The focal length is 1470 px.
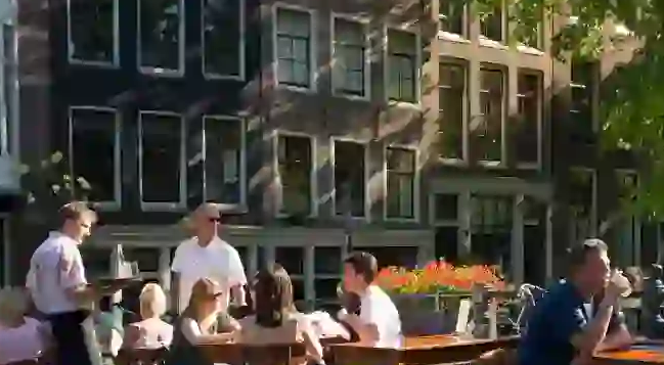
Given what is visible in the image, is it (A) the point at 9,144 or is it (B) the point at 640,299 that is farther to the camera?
(A) the point at 9,144

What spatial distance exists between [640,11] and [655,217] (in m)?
2.03

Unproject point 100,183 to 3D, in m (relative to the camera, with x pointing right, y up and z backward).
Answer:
(-3.55, -0.01, -22.92)

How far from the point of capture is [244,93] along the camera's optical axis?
24870mm

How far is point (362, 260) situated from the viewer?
30.7 ft

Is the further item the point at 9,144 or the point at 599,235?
the point at 599,235

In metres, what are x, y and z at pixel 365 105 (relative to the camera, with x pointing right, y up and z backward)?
(0.62, 1.41, -27.06)

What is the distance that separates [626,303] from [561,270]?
1592cm

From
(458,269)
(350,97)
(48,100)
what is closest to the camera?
(458,269)

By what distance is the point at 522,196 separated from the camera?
2985 cm

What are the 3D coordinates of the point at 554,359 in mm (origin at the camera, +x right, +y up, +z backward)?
(1169, -934, -7689)

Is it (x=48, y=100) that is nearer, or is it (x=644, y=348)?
(x=644, y=348)

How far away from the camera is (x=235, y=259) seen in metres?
10.7

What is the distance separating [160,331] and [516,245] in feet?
66.3

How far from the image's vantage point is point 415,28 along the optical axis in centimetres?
2810

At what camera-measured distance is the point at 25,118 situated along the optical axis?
21.8 m

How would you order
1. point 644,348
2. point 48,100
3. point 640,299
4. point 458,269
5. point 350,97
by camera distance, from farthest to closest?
1. point 350,97
2. point 48,100
3. point 458,269
4. point 640,299
5. point 644,348

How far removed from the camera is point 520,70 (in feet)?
98.6

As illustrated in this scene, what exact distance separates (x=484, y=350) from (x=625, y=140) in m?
5.62

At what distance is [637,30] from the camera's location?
1424 centimetres

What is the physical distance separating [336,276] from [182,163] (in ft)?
13.4

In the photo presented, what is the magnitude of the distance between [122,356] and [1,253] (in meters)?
12.2

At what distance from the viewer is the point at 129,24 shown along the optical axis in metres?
23.1
